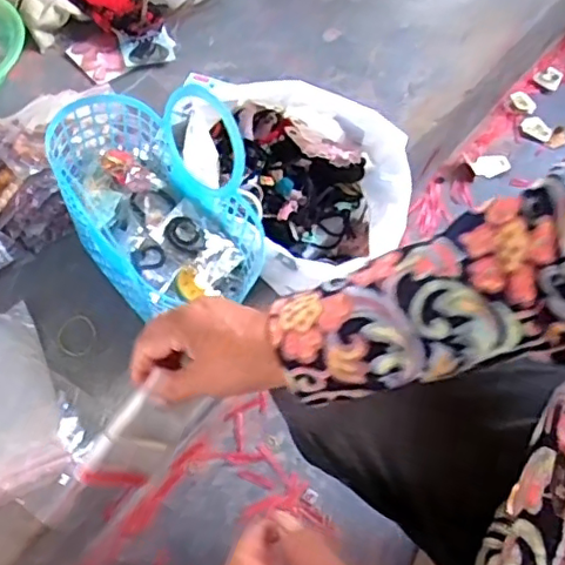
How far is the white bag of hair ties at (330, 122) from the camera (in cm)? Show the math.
Endpoints: (198, 73), (286, 294)
Real size ≈ 27.8 cm
Size in the image = sqrt((286 - 198)^2 + (294 - 73)^2) = 238 px
Focal length ≈ 650 px
Distance = focal length * real size / size in the image = 650 * 27.8 / 238 = 75.9 cm
